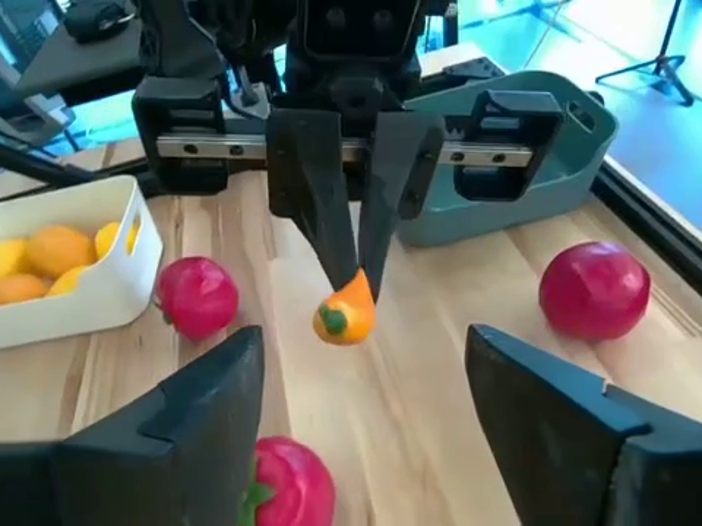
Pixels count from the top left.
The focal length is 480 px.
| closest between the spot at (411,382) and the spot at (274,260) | the spot at (411,382) |
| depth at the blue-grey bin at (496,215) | 42.1 cm |
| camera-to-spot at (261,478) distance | 25.1 cm |
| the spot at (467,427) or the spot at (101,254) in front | the spot at (467,427) |
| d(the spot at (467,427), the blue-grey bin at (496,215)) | 18.9 cm |
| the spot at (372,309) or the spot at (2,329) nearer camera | the spot at (372,309) |
